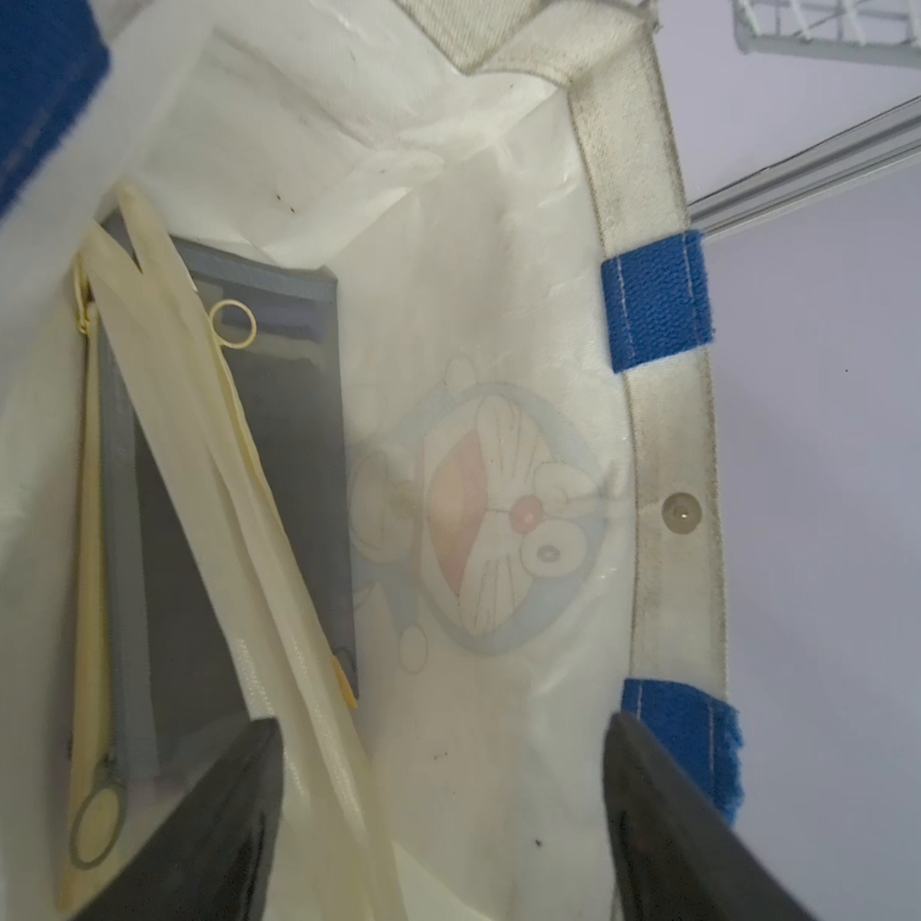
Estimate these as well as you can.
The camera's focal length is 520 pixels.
[request] Straight-line distance, gripper fingertips to the bag at pixel (433, 148)? In millimetres, please. Digits only.
[reply] 182
